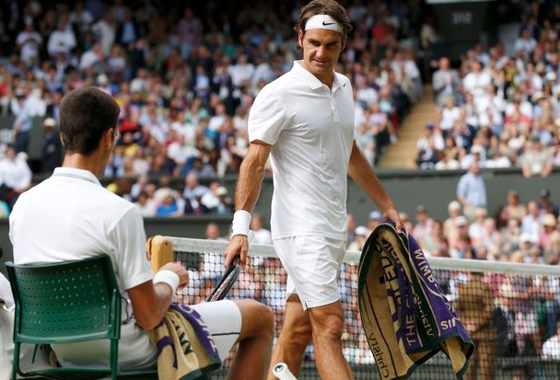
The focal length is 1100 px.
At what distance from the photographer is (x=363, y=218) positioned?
18.3 meters

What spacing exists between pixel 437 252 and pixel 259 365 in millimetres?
10050

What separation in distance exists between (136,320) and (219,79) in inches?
773

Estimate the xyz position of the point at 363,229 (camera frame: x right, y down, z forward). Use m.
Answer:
(1.27, 0.60, 16.80)

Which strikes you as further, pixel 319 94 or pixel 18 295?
pixel 319 94

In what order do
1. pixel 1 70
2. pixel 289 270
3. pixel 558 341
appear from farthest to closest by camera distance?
pixel 1 70, pixel 558 341, pixel 289 270

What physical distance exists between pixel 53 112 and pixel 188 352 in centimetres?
1880

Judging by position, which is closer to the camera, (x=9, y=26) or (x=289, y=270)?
(x=289, y=270)

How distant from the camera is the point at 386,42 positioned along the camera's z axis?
25.2 metres

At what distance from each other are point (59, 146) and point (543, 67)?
9.23 m

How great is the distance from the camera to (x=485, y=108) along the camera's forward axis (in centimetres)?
1966

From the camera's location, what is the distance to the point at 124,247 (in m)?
4.50

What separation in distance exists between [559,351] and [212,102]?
45.7 feet

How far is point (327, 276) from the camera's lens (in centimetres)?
554

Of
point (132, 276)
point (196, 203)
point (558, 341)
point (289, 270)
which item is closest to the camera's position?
point (132, 276)

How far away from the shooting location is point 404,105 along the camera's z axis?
23093 millimetres

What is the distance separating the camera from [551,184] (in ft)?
56.6

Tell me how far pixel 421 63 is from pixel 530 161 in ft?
27.7

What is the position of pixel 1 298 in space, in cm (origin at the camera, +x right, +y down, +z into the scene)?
(-130, 51, 517)

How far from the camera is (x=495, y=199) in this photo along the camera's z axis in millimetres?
17661

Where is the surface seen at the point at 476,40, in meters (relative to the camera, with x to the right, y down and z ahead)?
(4.55, -3.48, 25.49)

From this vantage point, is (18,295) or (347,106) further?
(347,106)

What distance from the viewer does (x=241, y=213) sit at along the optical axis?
551 cm
